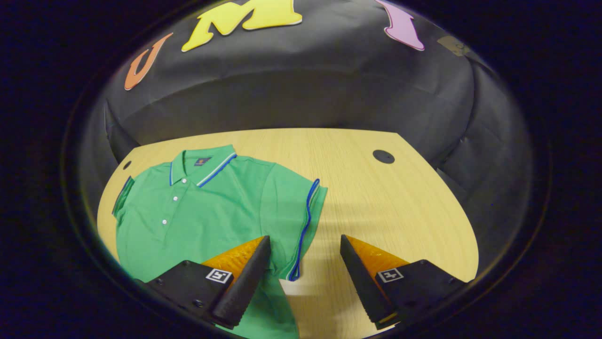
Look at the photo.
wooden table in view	yes
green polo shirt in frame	yes
